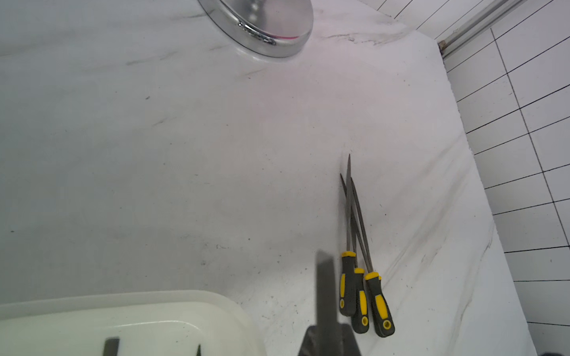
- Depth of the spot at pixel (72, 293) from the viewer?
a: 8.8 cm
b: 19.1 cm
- b
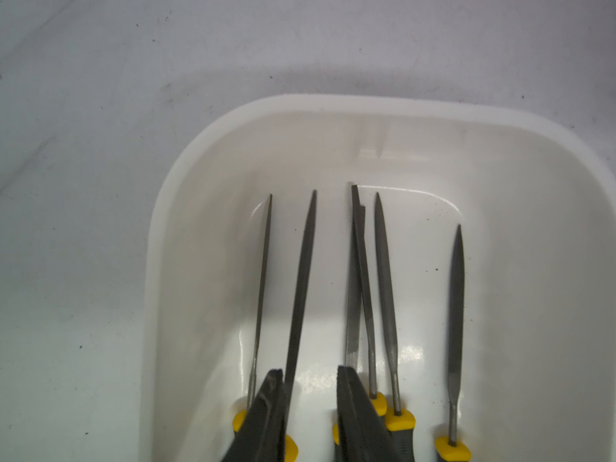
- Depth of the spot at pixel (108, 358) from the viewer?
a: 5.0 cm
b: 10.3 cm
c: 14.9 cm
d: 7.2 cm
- c
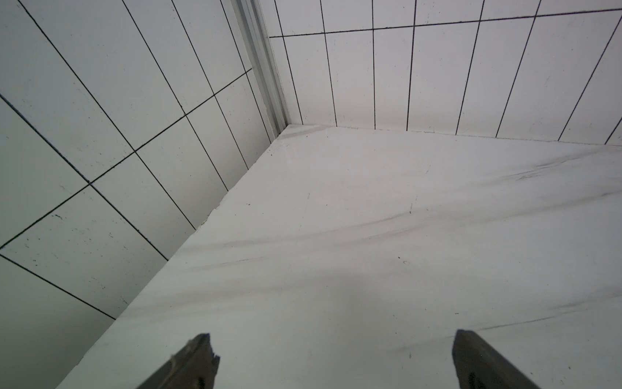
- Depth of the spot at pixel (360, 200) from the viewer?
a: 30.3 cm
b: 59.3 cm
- a
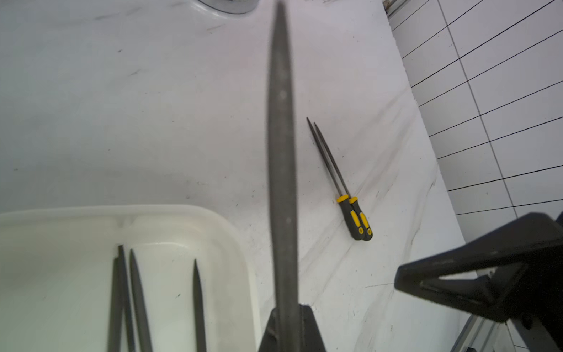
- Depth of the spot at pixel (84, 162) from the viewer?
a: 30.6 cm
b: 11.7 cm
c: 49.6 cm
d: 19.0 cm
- d
